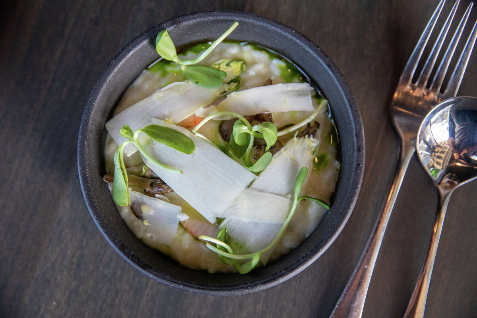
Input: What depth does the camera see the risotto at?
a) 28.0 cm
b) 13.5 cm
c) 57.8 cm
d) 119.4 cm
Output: a)
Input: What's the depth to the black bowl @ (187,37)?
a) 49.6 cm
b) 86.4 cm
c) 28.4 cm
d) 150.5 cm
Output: c)
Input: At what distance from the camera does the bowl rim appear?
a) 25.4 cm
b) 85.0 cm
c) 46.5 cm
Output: a)
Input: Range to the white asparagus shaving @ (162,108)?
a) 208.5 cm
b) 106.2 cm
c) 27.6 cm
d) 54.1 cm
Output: c)
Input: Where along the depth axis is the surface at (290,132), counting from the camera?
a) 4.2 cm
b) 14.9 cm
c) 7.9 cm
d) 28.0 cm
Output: d)
